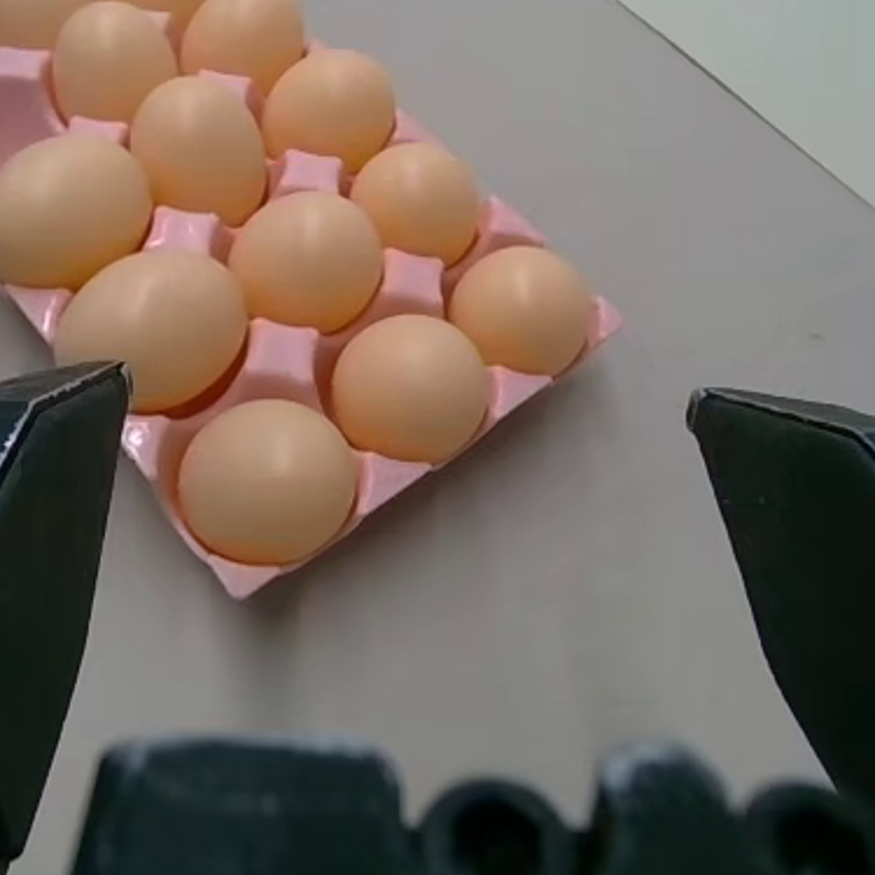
The egg at <269, 474> has a width of 4.1 centimetres.
Relative to the camera, the egg at <269, 474> sits at a depth of 20.8 centimetres.
